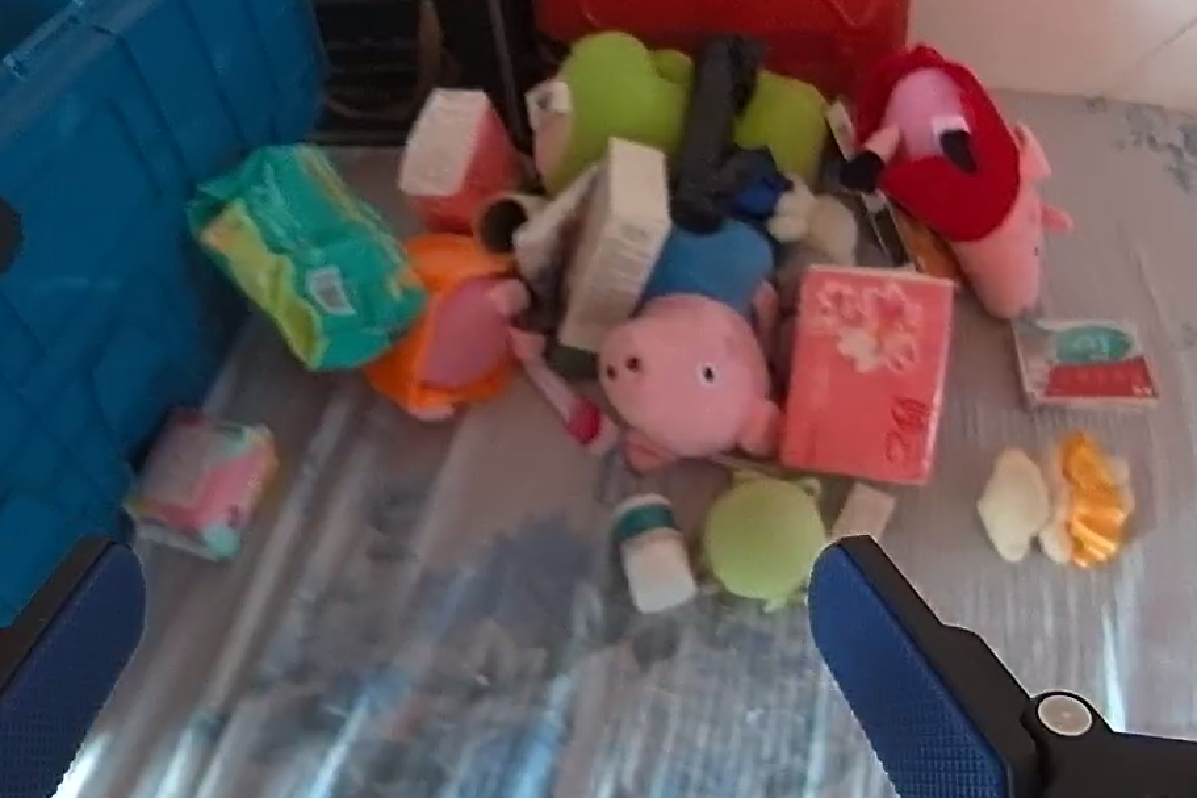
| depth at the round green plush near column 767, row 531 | 39.4 cm |
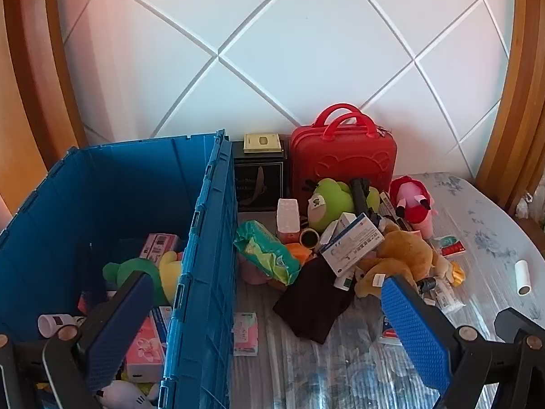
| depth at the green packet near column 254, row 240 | 52.0 cm |
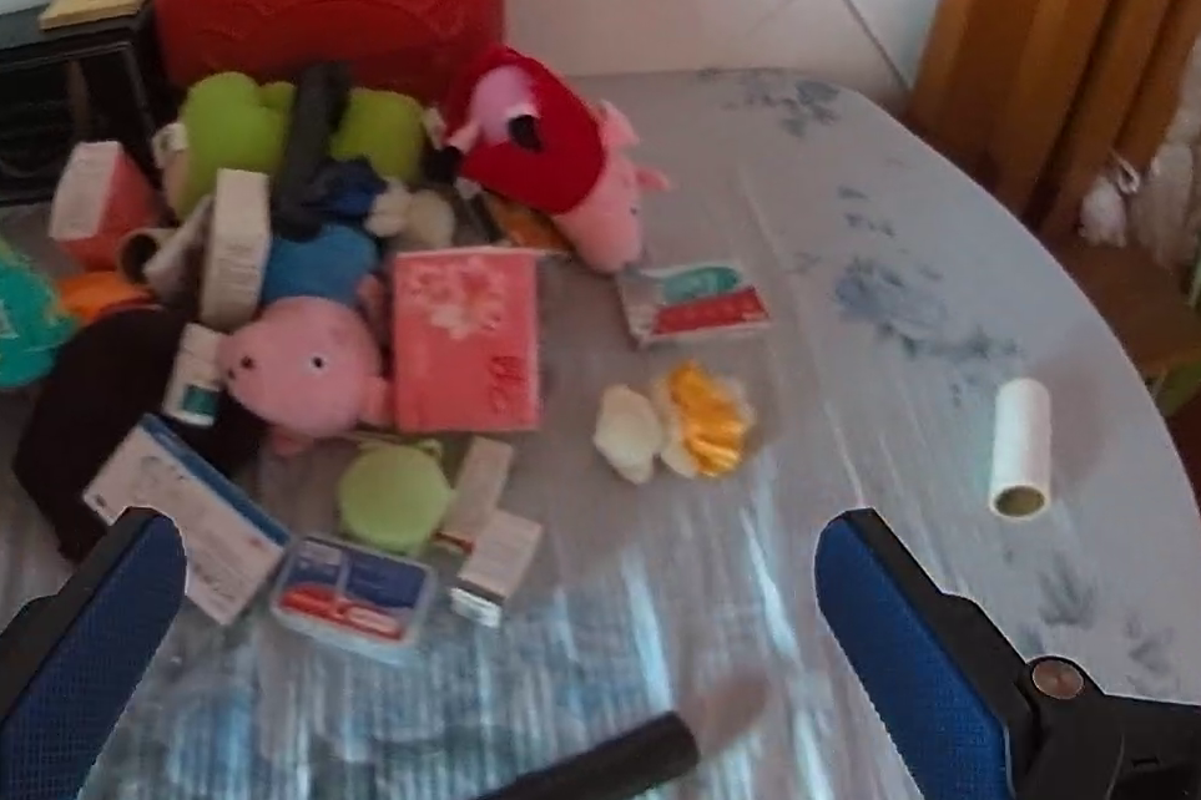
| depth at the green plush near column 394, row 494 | 44.1 cm |
